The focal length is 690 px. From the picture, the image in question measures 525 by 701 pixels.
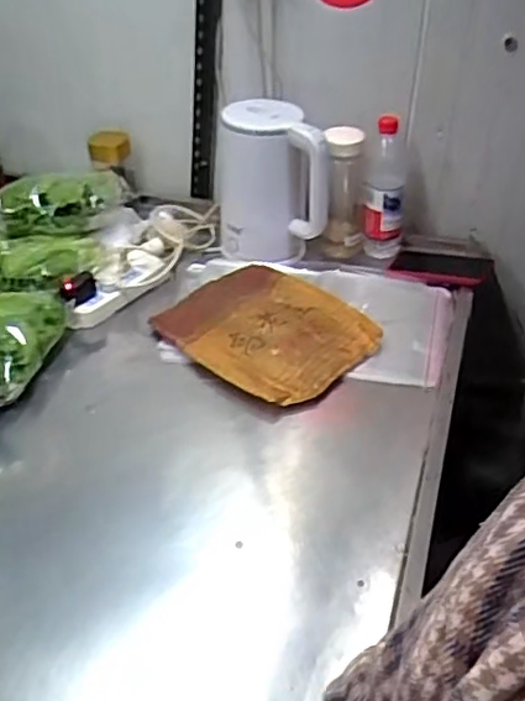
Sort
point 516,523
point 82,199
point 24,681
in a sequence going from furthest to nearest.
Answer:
1. point 82,199
2. point 24,681
3. point 516,523

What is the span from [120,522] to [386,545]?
0.959 feet

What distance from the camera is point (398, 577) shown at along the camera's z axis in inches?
26.51

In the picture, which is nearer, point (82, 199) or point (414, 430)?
point (414, 430)

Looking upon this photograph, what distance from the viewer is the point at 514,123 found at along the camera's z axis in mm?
1076

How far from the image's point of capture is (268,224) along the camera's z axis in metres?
1.121

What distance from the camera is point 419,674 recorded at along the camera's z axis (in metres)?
0.314

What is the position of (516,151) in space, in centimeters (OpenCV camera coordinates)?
(40.8, -31.7, 110.4)

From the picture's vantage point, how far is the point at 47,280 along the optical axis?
3.317 ft

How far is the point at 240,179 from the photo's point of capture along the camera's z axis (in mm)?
1064

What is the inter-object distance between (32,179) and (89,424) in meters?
0.440

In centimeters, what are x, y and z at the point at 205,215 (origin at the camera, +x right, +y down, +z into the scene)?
(-9.9, -23.6, 124.5)

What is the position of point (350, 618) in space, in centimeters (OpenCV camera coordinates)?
(8.6, 26.3, 65.3)

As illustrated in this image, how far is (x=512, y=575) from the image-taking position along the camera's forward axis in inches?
9.97

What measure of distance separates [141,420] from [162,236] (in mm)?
414

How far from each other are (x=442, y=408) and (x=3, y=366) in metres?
0.551

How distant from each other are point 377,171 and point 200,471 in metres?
0.568

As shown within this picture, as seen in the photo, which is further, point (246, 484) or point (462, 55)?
point (462, 55)

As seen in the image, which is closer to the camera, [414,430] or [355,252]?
[414,430]

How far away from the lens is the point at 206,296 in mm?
1069

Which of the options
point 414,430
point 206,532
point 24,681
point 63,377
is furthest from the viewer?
point 63,377

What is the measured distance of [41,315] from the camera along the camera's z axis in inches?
37.35

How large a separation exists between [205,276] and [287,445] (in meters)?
0.395
